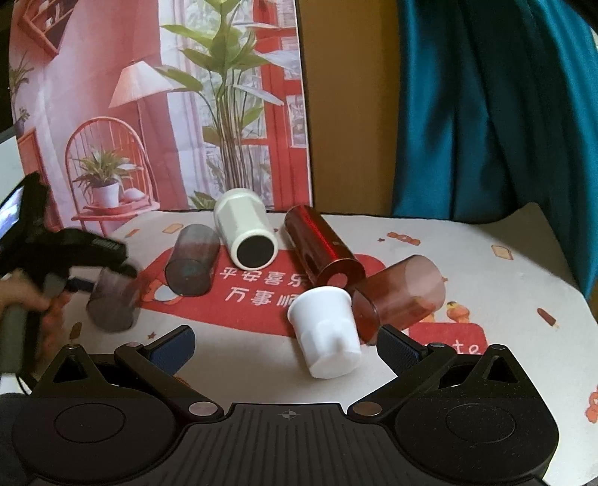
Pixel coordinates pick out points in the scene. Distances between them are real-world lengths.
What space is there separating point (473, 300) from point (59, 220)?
52.95 inches

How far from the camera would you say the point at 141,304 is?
34.5 centimetres

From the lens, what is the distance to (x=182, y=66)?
580 millimetres

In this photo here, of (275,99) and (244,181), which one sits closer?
(275,99)

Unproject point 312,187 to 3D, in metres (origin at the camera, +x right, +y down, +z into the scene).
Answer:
(0.064, -0.204, 0.755)

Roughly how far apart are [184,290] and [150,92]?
642 mm

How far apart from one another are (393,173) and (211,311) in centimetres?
42.5

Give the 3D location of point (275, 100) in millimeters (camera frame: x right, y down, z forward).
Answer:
(-36, -413, 636)

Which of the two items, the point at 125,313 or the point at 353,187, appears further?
the point at 353,187

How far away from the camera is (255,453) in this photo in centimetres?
4.3

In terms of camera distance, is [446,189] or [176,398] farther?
[446,189]

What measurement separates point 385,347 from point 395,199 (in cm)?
46.3

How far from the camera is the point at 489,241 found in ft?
1.337

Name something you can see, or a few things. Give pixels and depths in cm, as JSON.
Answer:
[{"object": "white cup", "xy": [325, 333], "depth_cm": 22.3}, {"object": "amber cup", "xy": [400, 295], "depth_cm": 24.6}, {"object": "teal curtain", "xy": [486, 112], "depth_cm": 30.7}, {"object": "dark red tumbler", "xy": [321, 247], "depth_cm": 33.9}, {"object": "white tumbler", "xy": [245, 232], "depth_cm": 36.1}]

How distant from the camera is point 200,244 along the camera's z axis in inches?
14.25

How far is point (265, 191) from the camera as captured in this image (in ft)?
2.529

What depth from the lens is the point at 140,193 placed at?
2.635 feet

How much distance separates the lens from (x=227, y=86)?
616 mm
